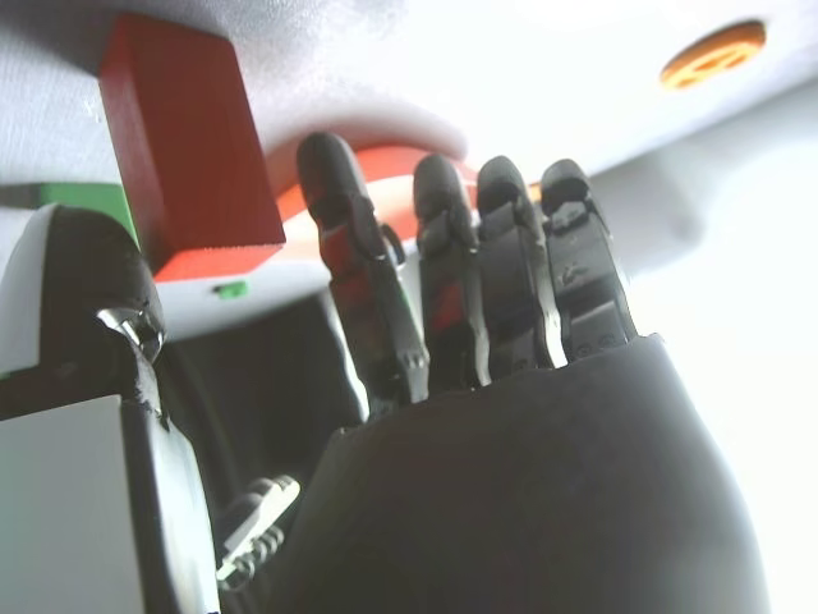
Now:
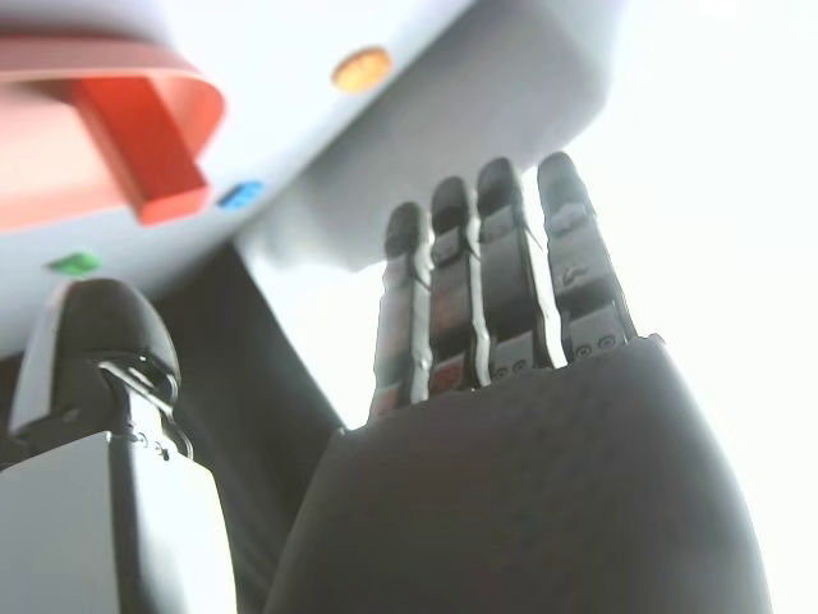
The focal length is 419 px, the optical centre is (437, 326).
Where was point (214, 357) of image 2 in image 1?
[255, 387]
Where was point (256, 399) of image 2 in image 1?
[284, 436]
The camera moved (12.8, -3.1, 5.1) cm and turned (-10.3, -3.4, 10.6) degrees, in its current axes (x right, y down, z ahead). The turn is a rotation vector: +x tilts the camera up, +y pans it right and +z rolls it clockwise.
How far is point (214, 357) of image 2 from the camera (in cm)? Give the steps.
In image 1: (255, 387)
Lens distortion: small
Without the rotation = (255, 387) rotated by (10.3, 3.4, -10.6) degrees = (293, 340)
Parallax in x = 293 - 214 = 79 px
Pixels from centre = 293 - 437 = -144 px
Depth = (focal length * move right - pixels from centre * move ahead) / parallax = (419 * 12.8 - (-144) * 5.1) / 79 = (5363.2 - (-734.4)) / 79 = 6097.6 / 79 = 77.2 cm
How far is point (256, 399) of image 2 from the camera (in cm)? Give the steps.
In image 1: (284, 436)
Lens distortion: small
Without the rotation = (284, 436) rotated by (10.3, 3.4, -10.6) degrees = (331, 380)
Parallax in x = 331 - 256 = 75 px
Pixels from centre = 331 - 437 = -106 px
Depth = (focal length * move right - pixels from centre * move ahead) / parallax = (419 * 12.8 - (-106) * 5.1) / 75 = (5363.2 - (-540.6)) / 75 = 5903.8 / 75 = 78.7 cm
